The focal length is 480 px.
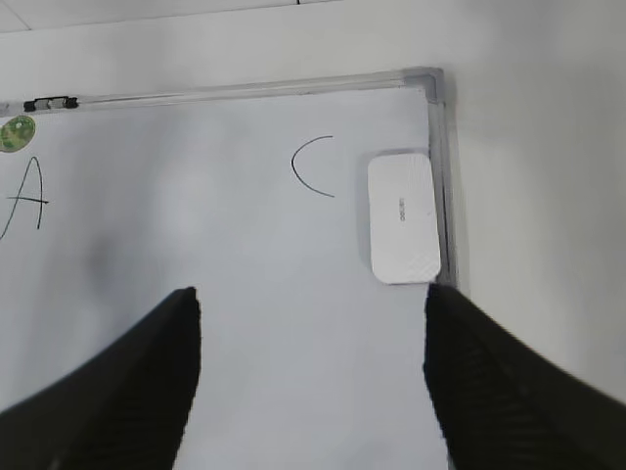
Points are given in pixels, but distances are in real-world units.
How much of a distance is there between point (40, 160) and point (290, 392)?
0.41 meters

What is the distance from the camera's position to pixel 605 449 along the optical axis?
6.0 centimetres

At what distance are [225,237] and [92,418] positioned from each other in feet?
1.47

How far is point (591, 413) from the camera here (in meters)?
0.07

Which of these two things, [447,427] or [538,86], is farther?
[538,86]

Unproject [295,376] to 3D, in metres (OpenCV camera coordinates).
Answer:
(-0.018, 0.149, 0.451)

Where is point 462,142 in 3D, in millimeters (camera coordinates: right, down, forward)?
(152, -78, 499)

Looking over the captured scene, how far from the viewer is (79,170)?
575 millimetres

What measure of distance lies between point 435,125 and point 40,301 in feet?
1.53

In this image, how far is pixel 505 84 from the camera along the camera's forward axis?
0.51 meters

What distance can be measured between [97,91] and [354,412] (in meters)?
0.49

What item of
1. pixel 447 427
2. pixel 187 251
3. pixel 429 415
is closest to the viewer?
pixel 447 427

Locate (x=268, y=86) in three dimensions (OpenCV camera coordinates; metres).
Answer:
(-0.055, -0.152, 0.560)

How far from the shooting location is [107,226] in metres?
0.54

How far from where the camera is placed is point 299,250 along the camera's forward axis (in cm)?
49.2

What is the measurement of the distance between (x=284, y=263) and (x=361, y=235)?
84mm

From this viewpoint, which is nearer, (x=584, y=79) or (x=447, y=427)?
(x=447, y=427)

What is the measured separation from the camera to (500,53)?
525mm

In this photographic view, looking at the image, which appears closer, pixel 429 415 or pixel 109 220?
pixel 429 415

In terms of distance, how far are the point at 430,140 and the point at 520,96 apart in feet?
0.34

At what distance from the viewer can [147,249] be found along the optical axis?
525 mm

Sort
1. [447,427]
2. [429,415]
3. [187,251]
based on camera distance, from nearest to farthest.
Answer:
[447,427], [429,415], [187,251]

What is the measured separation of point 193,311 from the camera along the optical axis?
112 mm
